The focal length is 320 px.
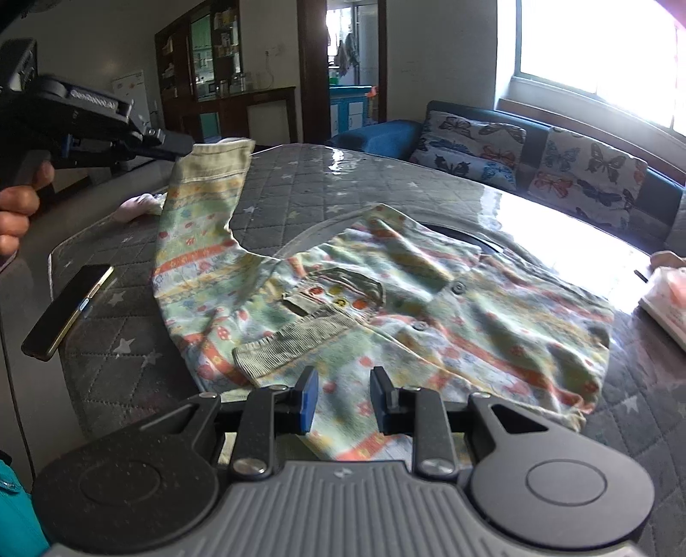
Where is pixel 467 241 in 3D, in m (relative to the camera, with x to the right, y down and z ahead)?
(0.157, -0.067, 0.377)

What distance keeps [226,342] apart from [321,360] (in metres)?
0.083

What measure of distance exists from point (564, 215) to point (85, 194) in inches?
187.60

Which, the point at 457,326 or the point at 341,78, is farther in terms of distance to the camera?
the point at 341,78

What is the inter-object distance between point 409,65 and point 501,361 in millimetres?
2207

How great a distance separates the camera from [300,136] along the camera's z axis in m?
2.680

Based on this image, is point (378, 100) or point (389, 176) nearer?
point (389, 176)

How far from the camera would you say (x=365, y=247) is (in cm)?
36.7

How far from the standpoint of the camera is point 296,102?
2.453 metres

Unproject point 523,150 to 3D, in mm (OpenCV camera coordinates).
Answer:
(1021, -819, 1449)

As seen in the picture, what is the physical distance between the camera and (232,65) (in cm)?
268.4

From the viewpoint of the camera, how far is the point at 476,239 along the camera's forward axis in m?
0.384

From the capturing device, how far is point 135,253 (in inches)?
14.95

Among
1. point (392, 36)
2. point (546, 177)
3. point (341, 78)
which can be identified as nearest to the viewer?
point (546, 177)

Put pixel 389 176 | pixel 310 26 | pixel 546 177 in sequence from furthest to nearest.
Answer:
pixel 310 26 > pixel 546 177 > pixel 389 176

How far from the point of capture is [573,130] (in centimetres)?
142.8

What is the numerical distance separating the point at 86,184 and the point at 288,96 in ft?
10.823

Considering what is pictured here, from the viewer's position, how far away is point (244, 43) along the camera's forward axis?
92.51 inches

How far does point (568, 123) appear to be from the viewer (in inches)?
56.29

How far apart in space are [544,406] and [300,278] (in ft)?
0.800

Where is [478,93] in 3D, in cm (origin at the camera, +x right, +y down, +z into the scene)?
(84.9, -126.1, 156.3)

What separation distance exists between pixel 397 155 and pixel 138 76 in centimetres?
393.4
